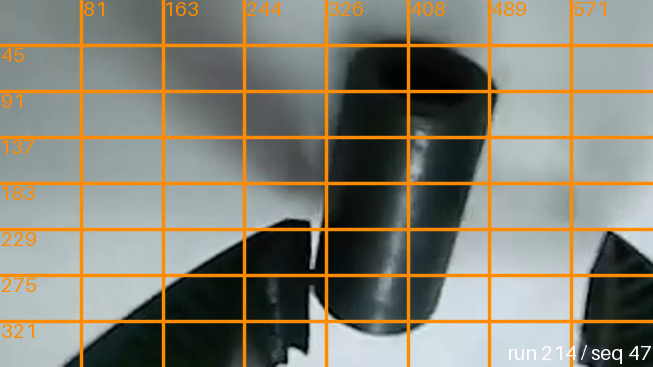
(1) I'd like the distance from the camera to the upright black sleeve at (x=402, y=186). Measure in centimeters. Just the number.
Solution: 13.0
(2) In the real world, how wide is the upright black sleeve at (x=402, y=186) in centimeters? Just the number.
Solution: 2.1
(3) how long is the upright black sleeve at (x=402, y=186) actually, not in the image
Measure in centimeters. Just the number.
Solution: 4.6
